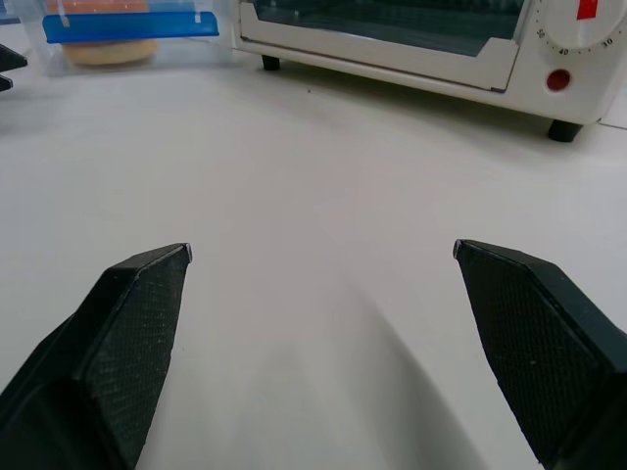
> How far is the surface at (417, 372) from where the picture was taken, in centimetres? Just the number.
11.3
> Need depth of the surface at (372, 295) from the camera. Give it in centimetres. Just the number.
13.9
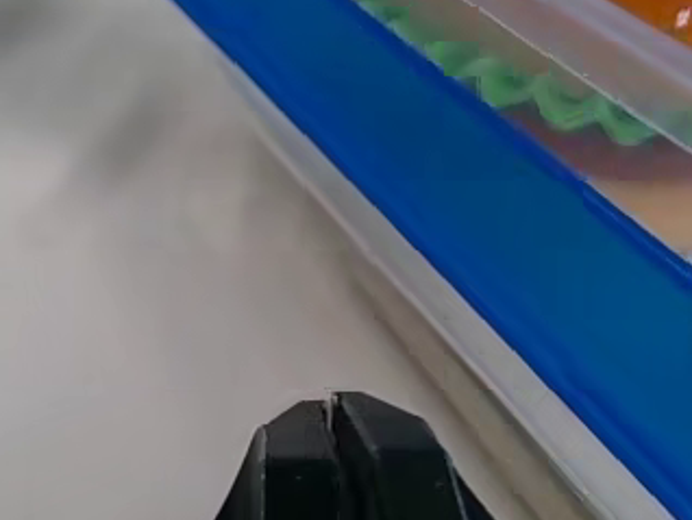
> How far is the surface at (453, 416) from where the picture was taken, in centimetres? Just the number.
18.6
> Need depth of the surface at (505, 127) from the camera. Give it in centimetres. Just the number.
13.4
